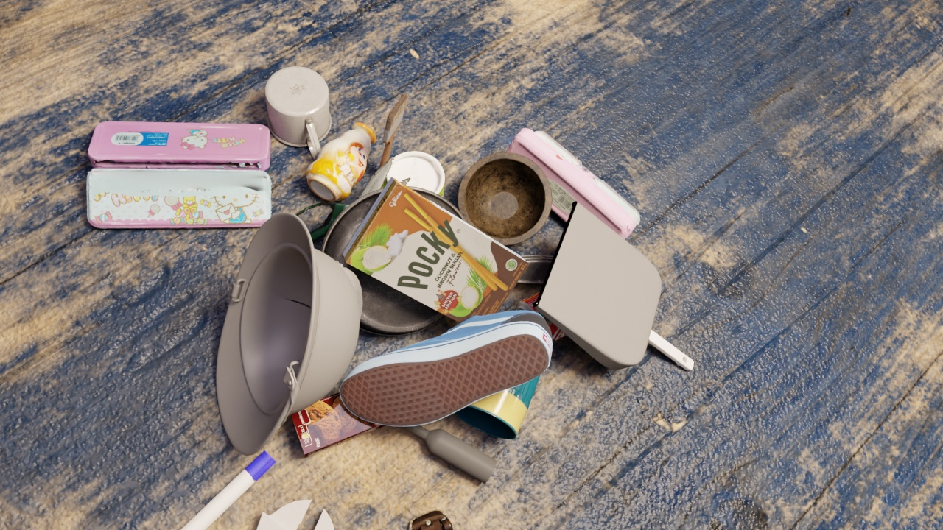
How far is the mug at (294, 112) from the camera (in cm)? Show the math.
Opposite edges: (314, 70), (314, 158)
Physical size ≈ 11.6 cm
Size in the image = 158 - 70 = 88 px
Focal length ≈ 680 px
Distance from the camera = focal length * physical size / size in the image = 680 * 11.6 / 88 = 89.6 cm
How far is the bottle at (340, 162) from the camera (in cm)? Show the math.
Opposite edges: (368, 125), (317, 196)
Physical size ≈ 11.3 cm
Size in the image = sqrt((368 - 317)^2 + (196 - 125)^2) = 87 px
Distance from the camera = focal length * physical size / size in the image = 680 * 11.3 / 87 = 88.3 cm
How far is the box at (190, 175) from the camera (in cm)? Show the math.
Opposite edges: (85, 178), (270, 178)
Physical size ≈ 23.1 cm
Size in the image = 270 - 85 = 185 px
Distance from the camera = focal length * physical size / size in the image = 680 * 23.1 / 185 = 84.9 cm
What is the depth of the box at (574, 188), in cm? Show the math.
Opposite edges: (513, 139), (628, 236)
Physical size ≈ 20.6 cm
Size in the image = sqrt((628 - 513)^2 + (236 - 139)^2) = 150 px
Distance from the camera = focal length * physical size / size in the image = 680 * 20.6 / 150 = 93.4 cm
